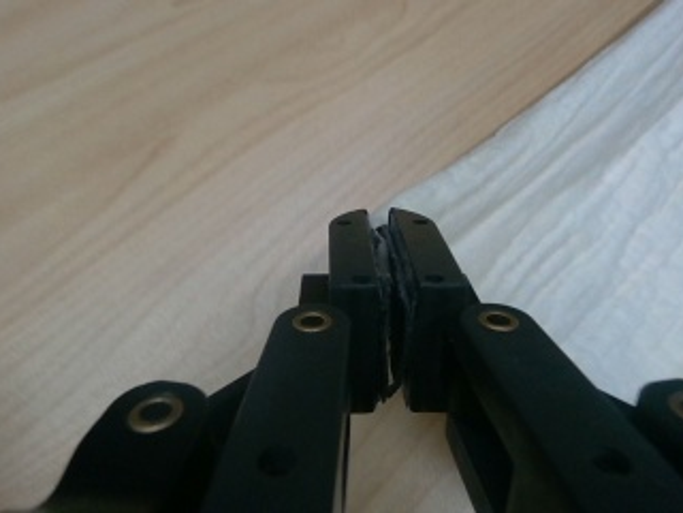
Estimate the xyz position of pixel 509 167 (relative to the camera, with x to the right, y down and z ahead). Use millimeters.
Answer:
(62, -33, 169)

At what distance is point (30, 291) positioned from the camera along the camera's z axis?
146 mm

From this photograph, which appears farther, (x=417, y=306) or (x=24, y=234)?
(x=24, y=234)

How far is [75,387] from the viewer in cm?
13.4

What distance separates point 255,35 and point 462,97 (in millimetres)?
91

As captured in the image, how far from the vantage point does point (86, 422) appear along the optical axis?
130 millimetres

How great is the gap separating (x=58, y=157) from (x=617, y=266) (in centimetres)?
20.0

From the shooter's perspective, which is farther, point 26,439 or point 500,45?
point 500,45

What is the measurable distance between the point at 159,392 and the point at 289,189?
0.110m

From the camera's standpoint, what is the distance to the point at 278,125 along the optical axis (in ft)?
0.577

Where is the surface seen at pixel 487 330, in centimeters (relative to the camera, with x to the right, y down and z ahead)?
(2.3, 1.2, 7.4)

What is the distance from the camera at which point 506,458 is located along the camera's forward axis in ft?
0.225

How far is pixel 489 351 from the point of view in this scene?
0.068 metres

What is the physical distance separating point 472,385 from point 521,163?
0.402 ft

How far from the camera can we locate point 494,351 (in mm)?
68

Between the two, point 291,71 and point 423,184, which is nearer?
point 423,184

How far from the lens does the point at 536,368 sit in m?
0.064

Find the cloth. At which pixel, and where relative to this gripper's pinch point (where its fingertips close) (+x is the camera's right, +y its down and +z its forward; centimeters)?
(662, 214), offset (10.3, -2.1, 5.0)
